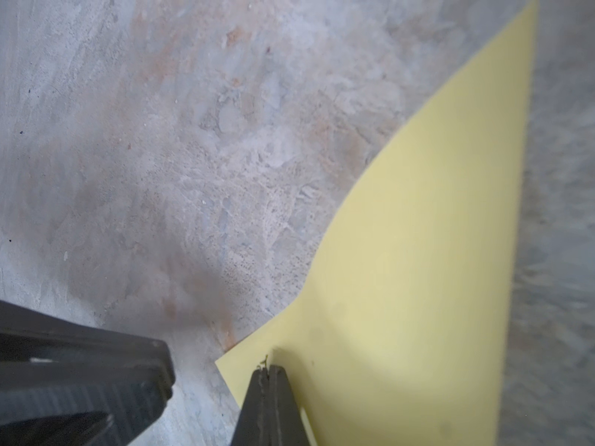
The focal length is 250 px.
Tell me the distance from the camera to pixel <59, 137>. I need it in cm.
19.5 centimeters

Find the distance between pixel <307, 95> and pixel <100, 223>. I need it in cm.
16.2 centimeters

From the camera, how far is pixel <100, 223>? I need it in cm.
16.0 centimeters

With pixel <307, 95> as zero, what's the depth of pixel <175, 39>? I need it in cm.
3.4 centimeters

